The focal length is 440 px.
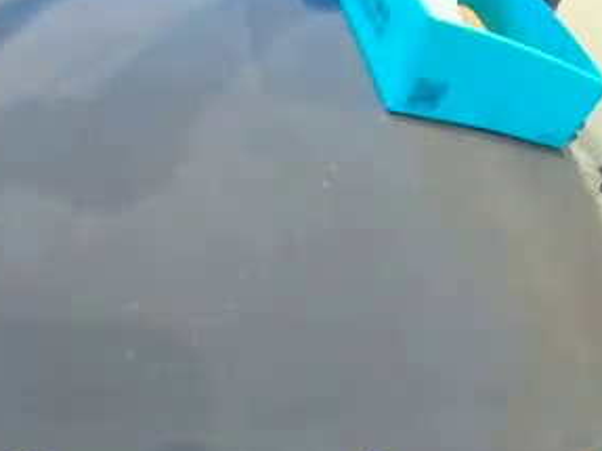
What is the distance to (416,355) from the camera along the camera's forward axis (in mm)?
353

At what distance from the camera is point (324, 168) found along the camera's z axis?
43.6 centimetres

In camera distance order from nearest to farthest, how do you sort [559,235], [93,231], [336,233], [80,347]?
[80,347], [93,231], [336,233], [559,235]

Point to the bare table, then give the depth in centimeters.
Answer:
(194, 212), 37.8 centimeters

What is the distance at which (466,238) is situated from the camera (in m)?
0.435

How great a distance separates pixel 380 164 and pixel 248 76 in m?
0.179

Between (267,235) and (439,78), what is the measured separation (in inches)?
10.78

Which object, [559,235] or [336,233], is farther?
[559,235]

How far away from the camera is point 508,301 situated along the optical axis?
0.408 metres

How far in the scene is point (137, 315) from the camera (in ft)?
1.042

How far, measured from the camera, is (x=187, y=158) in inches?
16.09

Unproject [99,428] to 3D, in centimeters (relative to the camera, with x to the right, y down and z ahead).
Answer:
(-14.0, 14.3, 26.5)

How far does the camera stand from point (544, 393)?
366 millimetres

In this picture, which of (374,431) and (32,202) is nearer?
(374,431)

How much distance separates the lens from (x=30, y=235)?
13.06 inches

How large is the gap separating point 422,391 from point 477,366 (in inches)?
2.54

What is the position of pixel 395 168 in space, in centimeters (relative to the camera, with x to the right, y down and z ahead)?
(10.1, -6.1, 46.0)

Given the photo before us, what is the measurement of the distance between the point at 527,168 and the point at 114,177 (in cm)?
49.4
